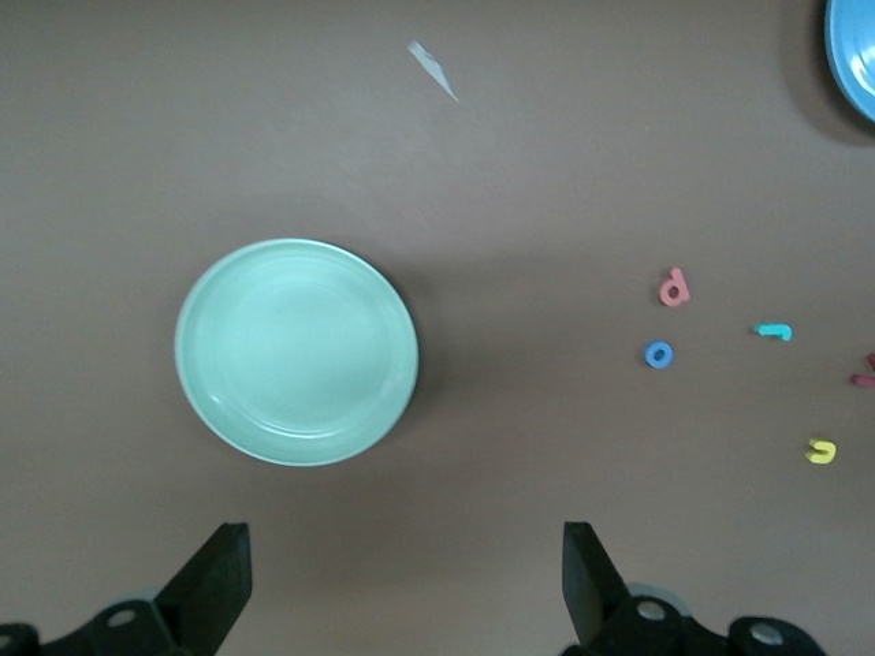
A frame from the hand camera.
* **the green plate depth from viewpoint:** 46.4 cm
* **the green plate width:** 20.0 cm
